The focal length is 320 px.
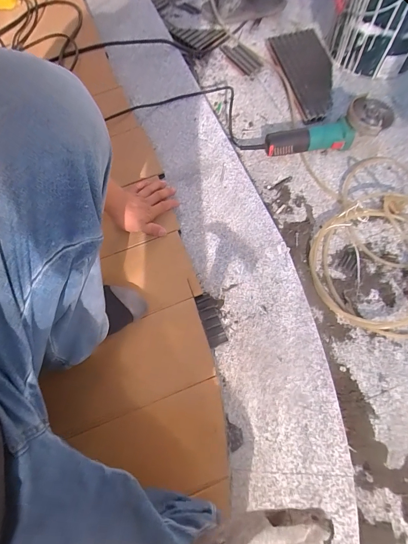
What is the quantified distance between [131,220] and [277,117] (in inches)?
22.71

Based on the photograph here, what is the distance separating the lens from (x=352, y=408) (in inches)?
24.18

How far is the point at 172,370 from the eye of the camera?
567mm

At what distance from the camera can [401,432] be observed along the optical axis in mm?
600

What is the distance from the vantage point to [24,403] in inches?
13.04

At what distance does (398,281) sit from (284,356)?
0.338 meters

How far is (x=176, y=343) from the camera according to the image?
57.7cm

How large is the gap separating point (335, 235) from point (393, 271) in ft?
0.490

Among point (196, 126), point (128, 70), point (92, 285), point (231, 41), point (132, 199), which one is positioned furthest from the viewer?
point (231, 41)

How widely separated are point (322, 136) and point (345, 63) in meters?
0.349

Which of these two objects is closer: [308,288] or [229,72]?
[308,288]

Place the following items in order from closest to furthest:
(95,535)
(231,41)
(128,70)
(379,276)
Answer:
(95,535) < (379,276) < (128,70) < (231,41)

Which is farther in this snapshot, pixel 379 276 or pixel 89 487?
pixel 379 276

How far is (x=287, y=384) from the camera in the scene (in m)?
0.574

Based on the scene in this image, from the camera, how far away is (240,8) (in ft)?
3.571

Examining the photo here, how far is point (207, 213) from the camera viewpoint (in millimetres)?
714

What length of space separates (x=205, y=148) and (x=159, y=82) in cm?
24.5

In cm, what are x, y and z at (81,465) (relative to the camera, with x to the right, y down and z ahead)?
(-14.6, 23.1, 37.8)

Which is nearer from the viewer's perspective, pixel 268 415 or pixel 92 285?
pixel 92 285

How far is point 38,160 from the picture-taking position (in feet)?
0.732

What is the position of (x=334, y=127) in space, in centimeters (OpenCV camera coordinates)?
(34.3, -37.9, 83.0)

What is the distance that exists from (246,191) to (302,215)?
0.166 meters

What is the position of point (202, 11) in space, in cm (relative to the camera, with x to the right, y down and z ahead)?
(-0.4, -92.5, 112.5)
